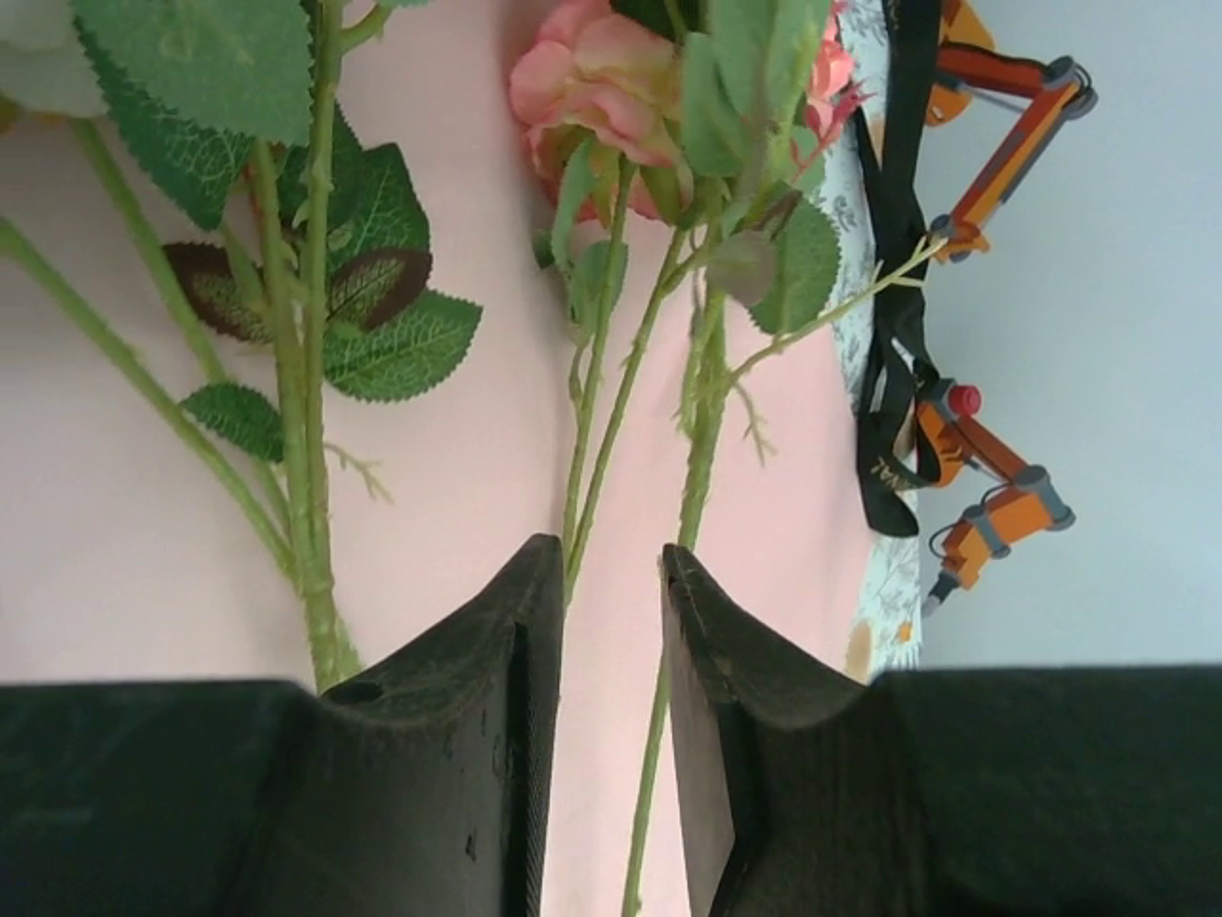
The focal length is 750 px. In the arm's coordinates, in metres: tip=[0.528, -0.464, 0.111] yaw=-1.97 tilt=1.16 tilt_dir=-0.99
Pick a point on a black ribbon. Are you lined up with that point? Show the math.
Black ribbon: at (884, 383)
Where the gripper would land, going straight down: (368, 527)
Gap right in the picture ≈ 0.358 m
Gap up in the picture ≈ 0.065 m
Picture right, in the arm's axes = (cos(yaw), sin(yaw)) = (cos(-1.97), sin(-1.97)) = (-0.389, -0.921)
Picture up, in the arm's axes = (-sin(yaw), cos(yaw)) = (0.921, -0.389)
Move = gap right × picture right + gap up × picture up = 0.358 × (-0.389, -0.921) + 0.065 × (0.921, -0.389) = (-0.079, -0.355) m
Goal = tip + move = (0.528, -0.464) + (-0.079, -0.355) = (0.449, -0.819) m
Distance to move = √((-0.079)² + (-0.355)²) = 0.364 m
Lined up (within 0.02 m)? 0.364 ≥ 0.02, so no
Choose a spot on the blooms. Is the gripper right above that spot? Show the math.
Blooms: at (598, 77)
Where the gripper would land, going straight down: (368, 527)
Gap right in the picture ≈ 0.038 m
Gap up in the picture ≈ 0.123 m
Picture right, in the arm's axes = (cos(yaw), sin(yaw)) = (cos(-1.97), sin(-1.97)) = (-0.389, -0.921)
Picture up, in the arm's axes = (-sin(yaw), cos(yaw)) = (0.921, -0.389)
Move = gap right × picture right + gap up × picture up = 0.038 × (-0.389, -0.921) + 0.123 × (0.921, -0.389) = (0.099, -0.083) m
Goal = tip + move = (0.528, -0.464) + (0.099, -0.083) = (0.627, -0.547) m
Distance to move = √(0.099² + (-0.083)²) = 0.129 m
Lined up (within 0.02 m)? 0.129 ≥ 0.02, so no
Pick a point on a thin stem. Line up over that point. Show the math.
Thin stem: at (646, 822)
Where the gripper would land, going straight down: (368, 527)
Gap right in the picture ≈ 0.129 m
Gap up in the picture ≈ -0.130 m
Picture right, in the arm's axes = (cos(yaw), sin(yaw)) = (cos(-1.97), sin(-1.97)) = (-0.389, -0.921)
Picture up, in the arm's axes = (-sin(yaw), cos(yaw)) = (0.921, -0.389)
Move = gap right × picture right + gap up × picture up = 0.129 × (-0.389, -0.921) + (-0.130) × (0.921, -0.389) = (-0.170, -0.068) m
Goal = tip + move = (0.528, -0.464) + (-0.170, -0.068) = (0.358, -0.532) m
Distance to move = √((-0.170)² + (-0.068)²) = 0.183 m
Lined up before moving (within 0.02 m)? 0.183 ≥ 0.02, so no
